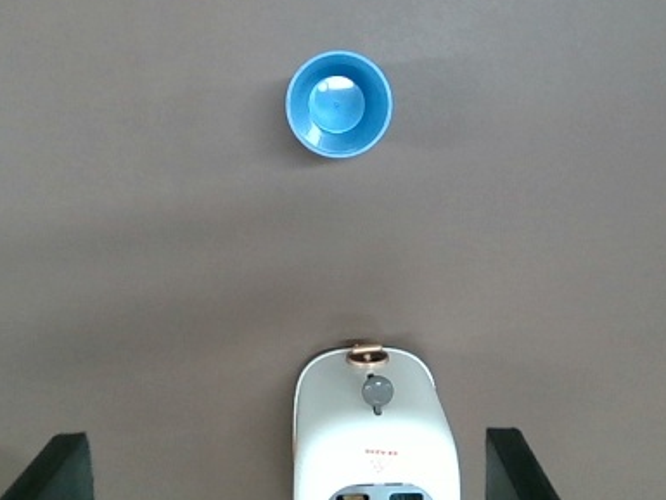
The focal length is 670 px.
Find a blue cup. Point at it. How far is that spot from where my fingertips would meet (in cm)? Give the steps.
Where the fingertips would meet: pixel (289, 441), depth ≈ 16.4 cm
Blue cup: pixel (338, 96), depth ≈ 60.3 cm
Ahead = object depth − fingertip depth = 60.3 − 16.4 = 43.9 cm
Right of the fingertips ≈ 1.5 cm
Down from the fingertips ≈ -15.2 cm
Total distance = √(ahead² + right² + down²) = √(43.9² + 1.5² + (-15.2)²) = 46.5 cm
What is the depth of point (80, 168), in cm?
63.0
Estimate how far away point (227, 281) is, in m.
0.648
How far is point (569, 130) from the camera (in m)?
0.628
